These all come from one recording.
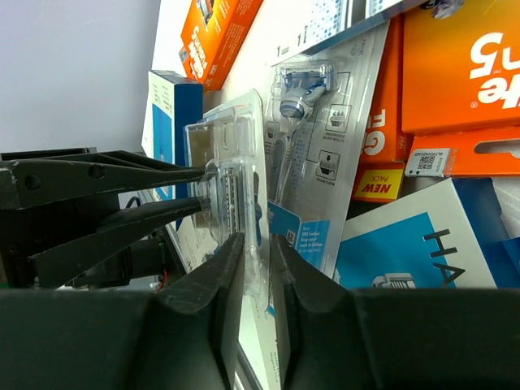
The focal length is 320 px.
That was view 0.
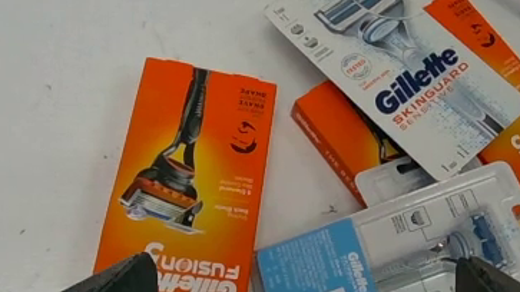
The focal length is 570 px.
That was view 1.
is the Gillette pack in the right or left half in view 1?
Right
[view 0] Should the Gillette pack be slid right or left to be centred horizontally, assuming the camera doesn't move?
Left
